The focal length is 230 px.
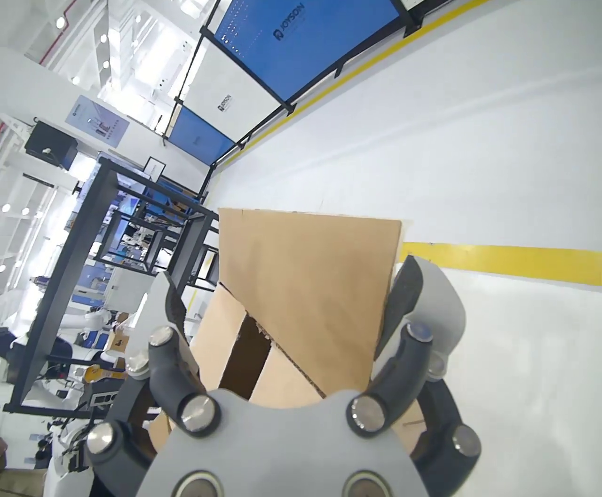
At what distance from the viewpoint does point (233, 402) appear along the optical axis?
0.061 m

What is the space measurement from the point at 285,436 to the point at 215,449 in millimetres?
18

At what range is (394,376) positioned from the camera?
64 mm

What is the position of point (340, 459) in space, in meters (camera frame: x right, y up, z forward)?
(0.011, -0.055, 0.056)

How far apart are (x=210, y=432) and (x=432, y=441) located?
6.6 cm

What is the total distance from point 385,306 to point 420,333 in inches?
0.92

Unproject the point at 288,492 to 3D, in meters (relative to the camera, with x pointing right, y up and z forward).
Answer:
(-0.002, -0.061, 0.052)

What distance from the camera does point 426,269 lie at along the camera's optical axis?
0.085 m

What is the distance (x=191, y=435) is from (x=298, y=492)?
30mm

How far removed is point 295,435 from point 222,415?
0.020 metres

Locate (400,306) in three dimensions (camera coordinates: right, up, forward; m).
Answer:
(0.039, -0.024, 0.085)

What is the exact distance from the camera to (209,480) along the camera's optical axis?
0.173 feet

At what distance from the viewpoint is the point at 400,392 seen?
0.060 meters

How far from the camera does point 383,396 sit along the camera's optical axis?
6.0cm

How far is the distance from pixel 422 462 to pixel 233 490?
0.176ft

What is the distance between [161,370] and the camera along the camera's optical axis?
6.6 centimetres

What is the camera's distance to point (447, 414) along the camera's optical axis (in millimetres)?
70

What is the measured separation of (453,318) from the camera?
0.251 feet
